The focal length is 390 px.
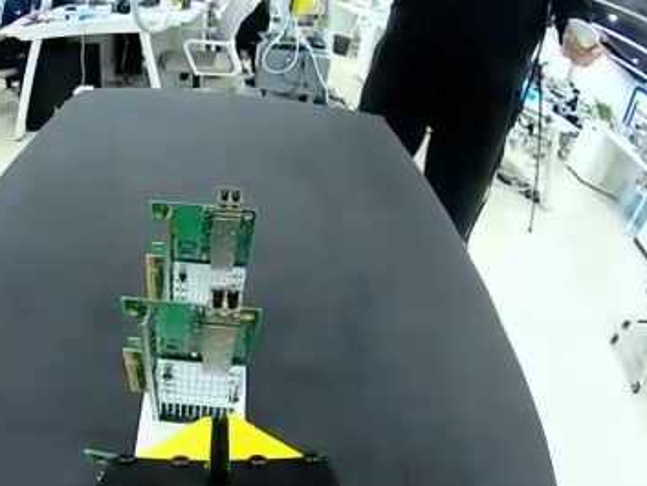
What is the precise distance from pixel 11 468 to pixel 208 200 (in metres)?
0.371

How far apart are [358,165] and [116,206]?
1.219ft

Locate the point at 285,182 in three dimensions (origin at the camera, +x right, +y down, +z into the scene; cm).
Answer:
(-5.2, -8.4, 53.4)

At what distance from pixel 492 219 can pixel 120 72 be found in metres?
3.050

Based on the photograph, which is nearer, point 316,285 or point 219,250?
point 219,250

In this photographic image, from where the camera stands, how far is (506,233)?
228.9cm

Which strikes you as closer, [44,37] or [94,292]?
[94,292]

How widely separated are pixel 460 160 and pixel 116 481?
3.341ft

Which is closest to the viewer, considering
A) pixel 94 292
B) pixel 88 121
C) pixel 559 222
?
pixel 94 292

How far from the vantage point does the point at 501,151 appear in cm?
96.4

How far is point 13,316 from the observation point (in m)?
0.270

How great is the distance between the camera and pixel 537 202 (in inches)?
112.37

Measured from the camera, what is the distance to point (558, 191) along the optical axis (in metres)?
3.281

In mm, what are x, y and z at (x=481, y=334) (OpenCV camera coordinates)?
(181, 96, 402)

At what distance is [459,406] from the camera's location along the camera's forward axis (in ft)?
1.071

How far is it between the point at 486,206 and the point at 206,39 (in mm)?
2155

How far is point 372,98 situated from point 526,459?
94.0 centimetres

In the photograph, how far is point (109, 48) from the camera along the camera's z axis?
90.43 inches

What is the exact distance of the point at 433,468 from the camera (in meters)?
0.274

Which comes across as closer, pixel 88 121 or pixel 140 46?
pixel 88 121

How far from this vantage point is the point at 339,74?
402.9cm

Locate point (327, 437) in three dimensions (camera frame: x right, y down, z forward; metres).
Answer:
(0.009, 0.150, 0.276)

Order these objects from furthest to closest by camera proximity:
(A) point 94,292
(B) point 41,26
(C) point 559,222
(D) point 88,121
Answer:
1. (C) point 559,222
2. (B) point 41,26
3. (D) point 88,121
4. (A) point 94,292
